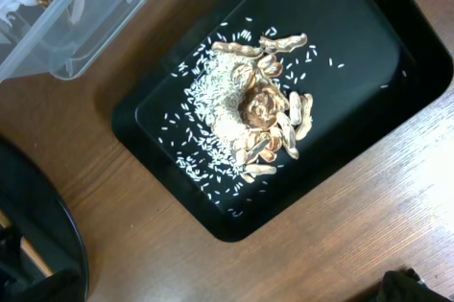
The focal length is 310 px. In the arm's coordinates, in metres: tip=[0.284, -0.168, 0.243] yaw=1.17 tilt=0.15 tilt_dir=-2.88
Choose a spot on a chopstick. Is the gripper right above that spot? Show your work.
Chopstick: pixel (3, 219)
Going straight down, the gripper lands at: (251, 134)
Error right in the image ≈ -0.302 m
Error up in the image ≈ -0.113 m
Image right, in the arm's axes = (cos(yaw), sin(yaw)) = (cos(1.17), sin(1.17)) = (0.390, 0.921)
Image up, in the arm's axes = (-sin(yaw), cos(yaw)) = (-0.921, 0.390)
Move = error right · image right + error up · image up = -0.302 · (0.390, 0.921) + (-0.113) · (-0.921, 0.390) = (-0.014, -0.322) m
Target = tip + move = (0.284, -0.168) + (-0.014, -0.322) = (0.270, -0.490) m
Length of the move = √((-0.014)² + (-0.322)²) = 0.322 m
Lined up (within 0.02 m)? 0.322 ≥ 0.02, so no
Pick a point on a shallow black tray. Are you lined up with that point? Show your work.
Shallow black tray: pixel (376, 36)
Going straight down, the gripper lands at: (251, 134)
Error right in the image ≈ 0.113 m
Error up in the image ≈ 0.095 m
Image right, in the arm's axes = (cos(yaw), sin(yaw)) = (cos(1.17), sin(1.17)) = (0.390, 0.921)
Image up, in the arm's axes = (-sin(yaw), cos(yaw)) = (-0.921, 0.390)
Move = error right · image right + error up · image up = 0.113 · (0.390, 0.921) + 0.095 · (-0.921, 0.390) = (-0.043, 0.141) m
Target = tip + move = (0.284, -0.168) + (-0.043, 0.141) = (0.241, -0.027) m
Length of the move = √((-0.043)² + 0.141²) = 0.147 m
Lined up (within 0.02 m)? 0.147 ≥ 0.02, so no
